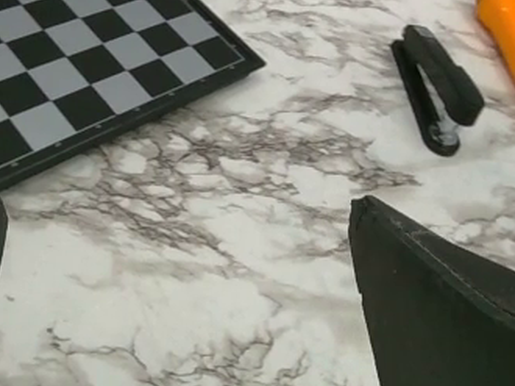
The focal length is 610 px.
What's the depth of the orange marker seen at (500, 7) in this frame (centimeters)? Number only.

70.5

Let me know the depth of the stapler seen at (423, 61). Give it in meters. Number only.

0.596

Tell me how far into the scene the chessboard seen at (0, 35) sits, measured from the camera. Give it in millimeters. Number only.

503

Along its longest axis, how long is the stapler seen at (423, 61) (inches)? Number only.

4.8

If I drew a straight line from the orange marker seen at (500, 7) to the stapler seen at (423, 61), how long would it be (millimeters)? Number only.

186

